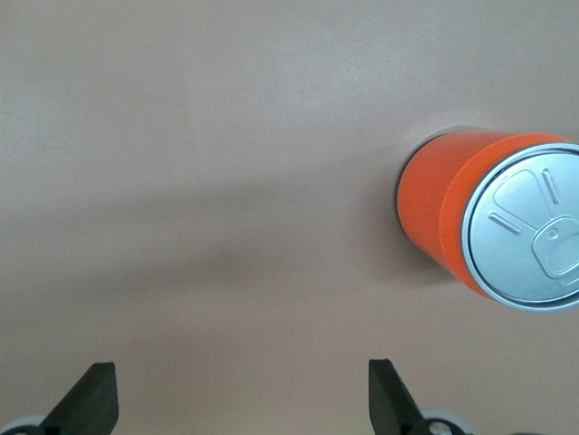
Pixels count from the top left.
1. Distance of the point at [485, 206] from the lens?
0.408 m
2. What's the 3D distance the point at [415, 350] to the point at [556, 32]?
0.480 m
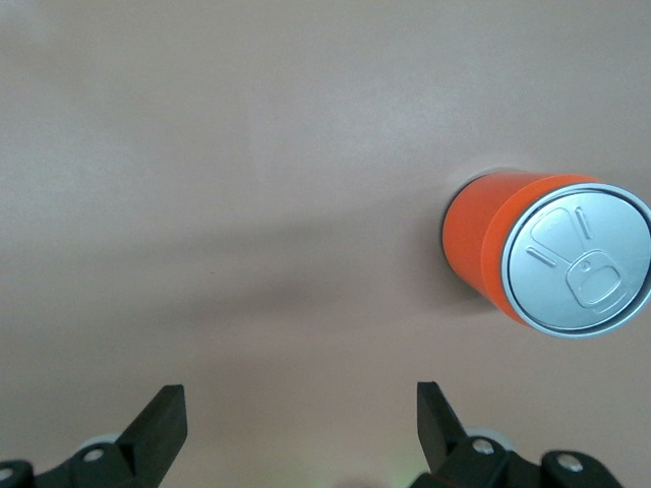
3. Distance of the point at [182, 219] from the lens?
0.609 m
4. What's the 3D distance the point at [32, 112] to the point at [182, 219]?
0.269 m
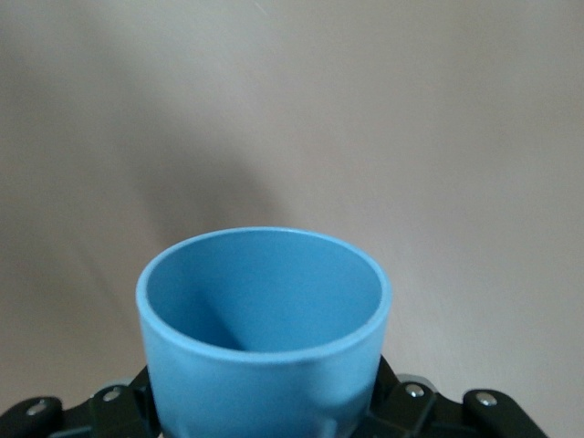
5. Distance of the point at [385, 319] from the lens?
0.100 m
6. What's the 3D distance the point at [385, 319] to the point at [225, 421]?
0.050 m
